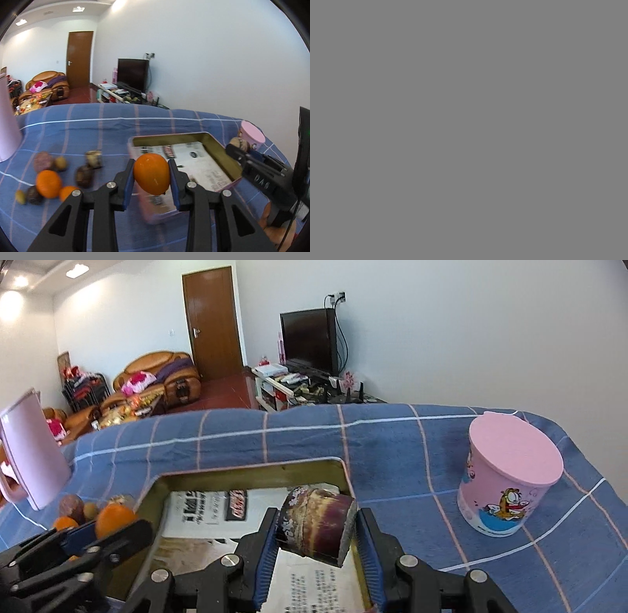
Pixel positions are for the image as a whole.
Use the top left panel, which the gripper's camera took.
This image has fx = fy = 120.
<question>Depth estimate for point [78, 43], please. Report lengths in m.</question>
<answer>It's about 2.495 m away.</answer>
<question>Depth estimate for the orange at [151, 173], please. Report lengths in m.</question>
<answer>It's about 0.094 m away.</answer>
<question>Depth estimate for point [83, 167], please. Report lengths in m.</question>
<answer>It's about 0.163 m away.</answer>
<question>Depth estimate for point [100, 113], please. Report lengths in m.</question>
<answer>It's about 0.271 m away.</answer>
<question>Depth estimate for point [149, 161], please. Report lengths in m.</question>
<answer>It's about 0.099 m away.</answer>
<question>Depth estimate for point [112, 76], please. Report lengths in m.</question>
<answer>It's about 2.314 m away.</answer>
